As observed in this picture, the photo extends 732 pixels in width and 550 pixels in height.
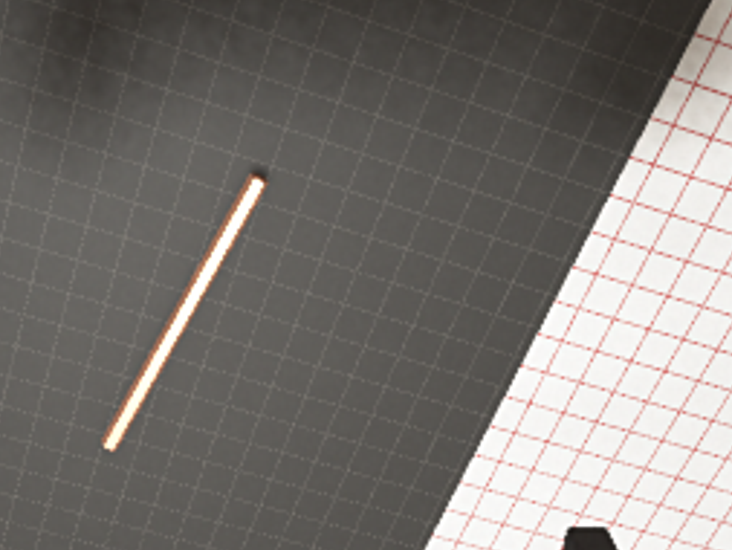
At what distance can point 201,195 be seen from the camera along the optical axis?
0.21m

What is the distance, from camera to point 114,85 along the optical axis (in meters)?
0.19

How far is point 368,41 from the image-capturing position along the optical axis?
0.645ft

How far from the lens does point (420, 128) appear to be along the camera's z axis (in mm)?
205

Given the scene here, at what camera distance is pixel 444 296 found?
8.77 inches

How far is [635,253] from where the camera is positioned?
22.4 cm

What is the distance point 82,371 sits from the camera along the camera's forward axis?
22.1 cm

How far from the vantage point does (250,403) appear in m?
0.23

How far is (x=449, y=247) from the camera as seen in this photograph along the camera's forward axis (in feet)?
0.71
